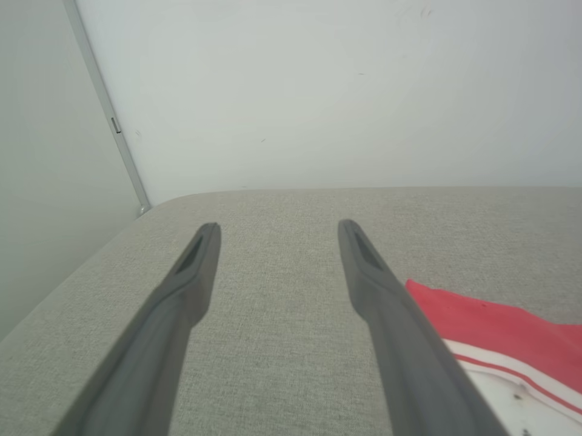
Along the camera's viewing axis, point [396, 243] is 33 cm out.
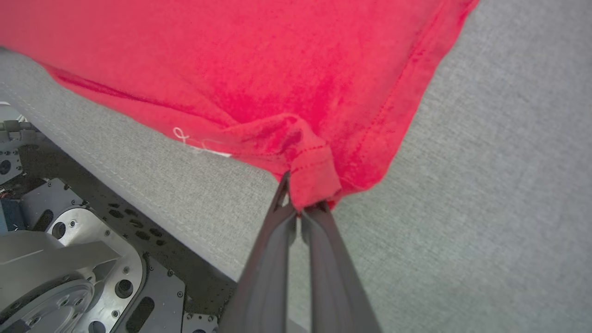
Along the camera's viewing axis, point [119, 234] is 33 cm out.
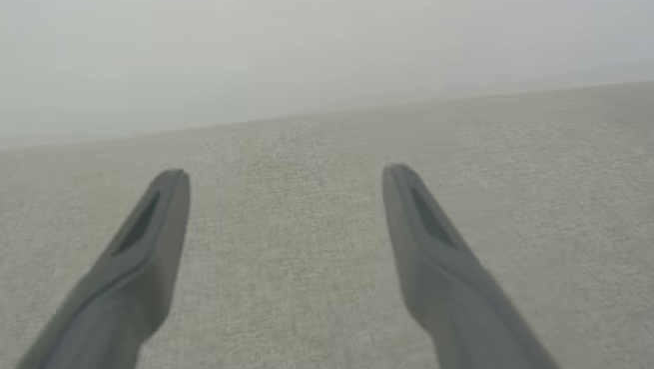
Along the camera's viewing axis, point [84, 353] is 7 cm out.
